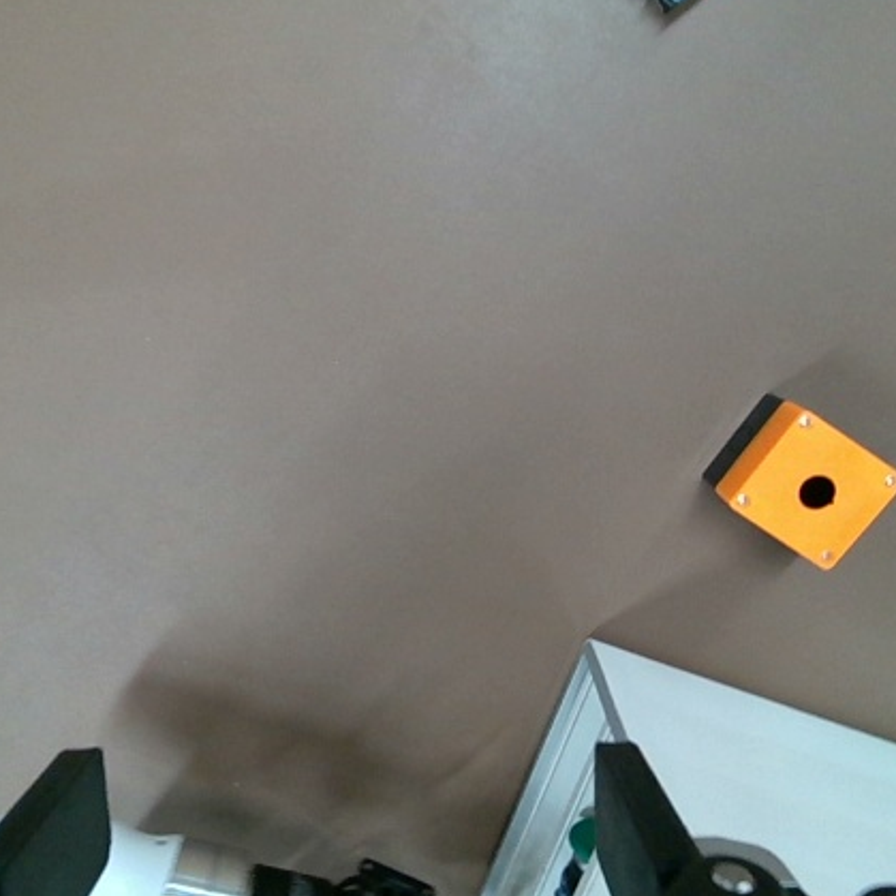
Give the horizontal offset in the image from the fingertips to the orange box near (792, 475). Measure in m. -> Should be 0.244m to the right.
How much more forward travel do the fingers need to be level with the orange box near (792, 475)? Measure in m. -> I'd say 0.327m.
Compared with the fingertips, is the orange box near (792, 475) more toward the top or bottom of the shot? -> The orange box near (792, 475) is closer to the top edge than the fingertips.
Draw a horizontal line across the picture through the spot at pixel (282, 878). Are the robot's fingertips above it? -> Yes.
